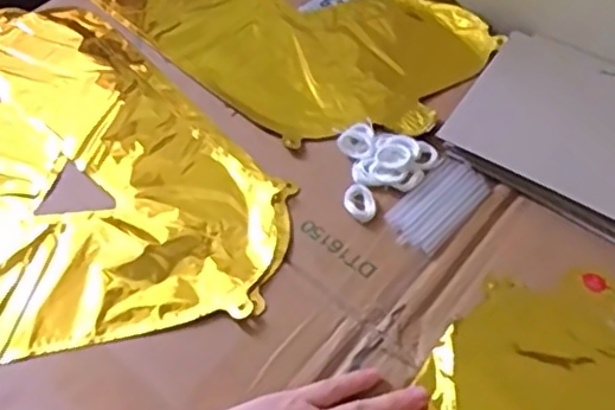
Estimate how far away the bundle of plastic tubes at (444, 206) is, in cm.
55.2
